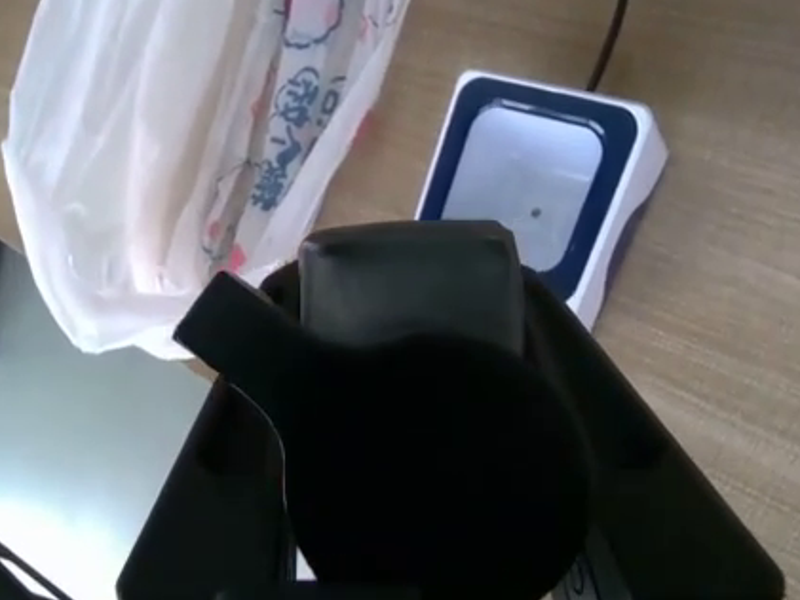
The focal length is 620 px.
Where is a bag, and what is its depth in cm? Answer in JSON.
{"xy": [196, 90], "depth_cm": 44.2}
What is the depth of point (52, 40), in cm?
35.3
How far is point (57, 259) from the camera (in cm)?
35.8
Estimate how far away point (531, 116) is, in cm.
28.3
